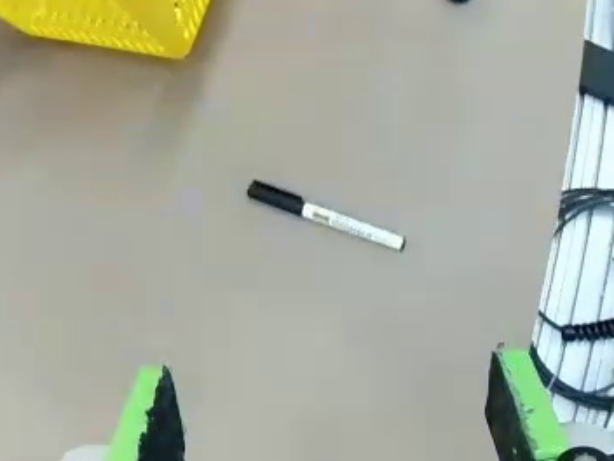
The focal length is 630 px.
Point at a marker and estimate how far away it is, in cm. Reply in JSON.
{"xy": [325, 220], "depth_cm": 51.4}
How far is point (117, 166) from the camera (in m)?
0.552
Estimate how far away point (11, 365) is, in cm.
51.1
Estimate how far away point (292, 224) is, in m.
0.520
